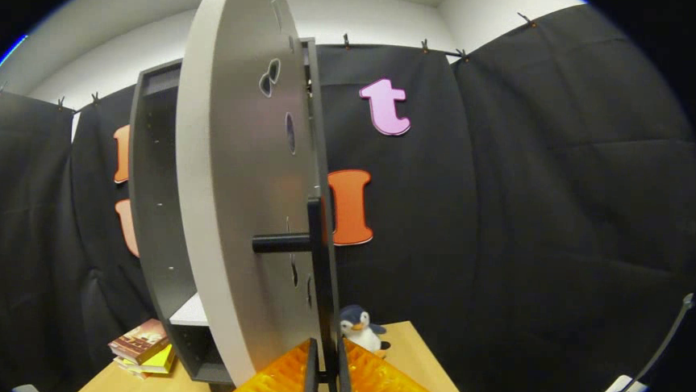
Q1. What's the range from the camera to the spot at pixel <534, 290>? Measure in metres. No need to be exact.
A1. 0.80 m.

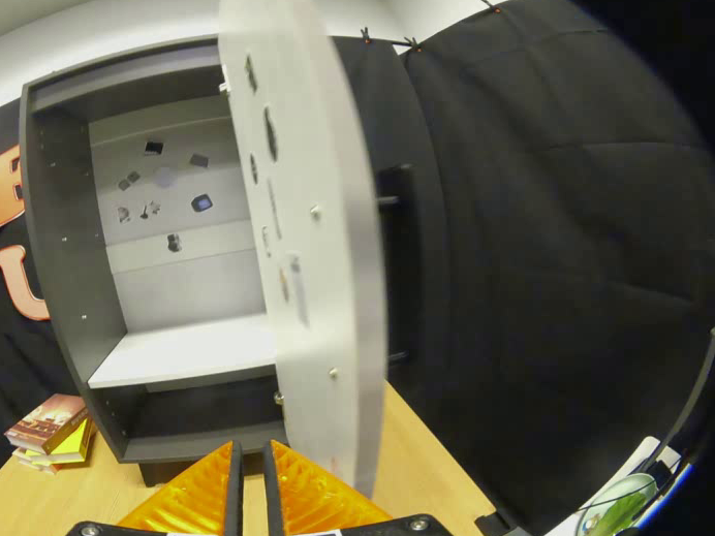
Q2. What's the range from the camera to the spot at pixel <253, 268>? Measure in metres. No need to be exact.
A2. 0.74 m.

